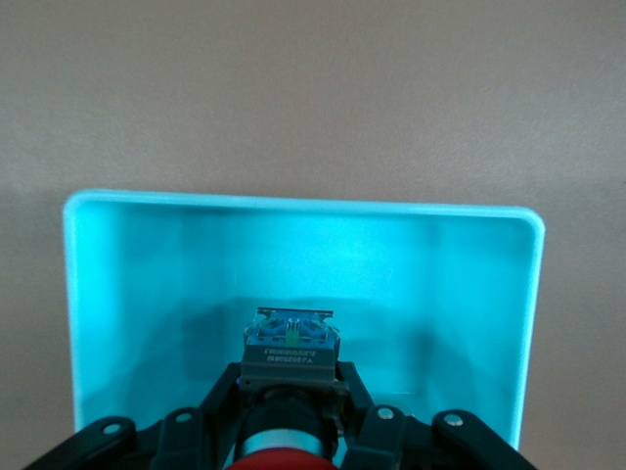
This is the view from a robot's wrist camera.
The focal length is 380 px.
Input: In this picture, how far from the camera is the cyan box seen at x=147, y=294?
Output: 16.0 centimeters
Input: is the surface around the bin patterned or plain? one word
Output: Plain
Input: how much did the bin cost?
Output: Can't tell the bin's price from a photo.
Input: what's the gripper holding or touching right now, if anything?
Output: Not clear, there's a small block with printed text at the gripper's center, but I can't tell if it's held or part of the gripper.
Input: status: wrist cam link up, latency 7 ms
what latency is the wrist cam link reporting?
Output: The wrist cam link is reporting 7 ms latency.
